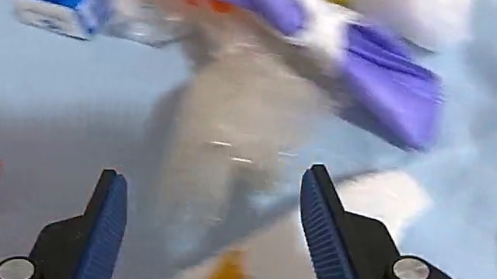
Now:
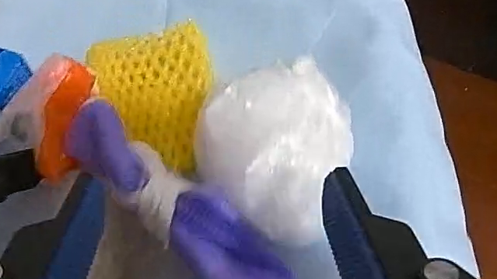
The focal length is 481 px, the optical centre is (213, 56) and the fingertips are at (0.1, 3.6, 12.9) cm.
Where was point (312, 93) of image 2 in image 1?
out of view
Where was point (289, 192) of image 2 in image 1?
[437, 3]
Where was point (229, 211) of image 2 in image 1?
[386, 30]
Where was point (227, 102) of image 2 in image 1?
out of view
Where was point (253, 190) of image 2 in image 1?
[408, 1]
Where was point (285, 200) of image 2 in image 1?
[434, 11]
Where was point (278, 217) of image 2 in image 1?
[430, 27]
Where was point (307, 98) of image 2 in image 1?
out of view
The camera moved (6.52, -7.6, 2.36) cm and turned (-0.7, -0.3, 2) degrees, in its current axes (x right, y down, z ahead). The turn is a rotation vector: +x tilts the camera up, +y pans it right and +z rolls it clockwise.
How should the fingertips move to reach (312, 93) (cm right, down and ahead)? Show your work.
In image 1: out of view, so can't triangulate
Depth by eye: about 16.1 cm
Right of the camera = (x - centre x) * depth / focal length = (312 - 213) * 16.1 / 481 = 3.3 cm
Down from the camera = (y - centre y) * depth / focal length = (93 - 56) * 16.1 / 481 = 1.2 cm
Offset = (right, down, depth) - fingertips = (3.3, 1.2, 16.1) - (0.1, 3.6, 12.9) = (3.2, -2.4, 3.2) cm
If I closed now, would that point be between the fingertips? no
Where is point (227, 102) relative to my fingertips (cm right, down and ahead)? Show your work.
In image 1: out of view, so can't triangulate
Depth by eye: about 16.2 cm
Right of the camera = (x - centre x) * depth / focal length = (227 - 213) * 16.2 / 481 = 0.5 cm
Down from the camera = (y - centre y) * depth / focal length = (102 - 56) * 16.2 / 481 = 1.5 cm
Offset = (right, down, depth) - fingertips = (0.5, 1.5, 16.2) - (0.1, 3.6, 12.9) = (0.4, -2.1, 3.3) cm
If I closed now, would that point be between the fingertips? no
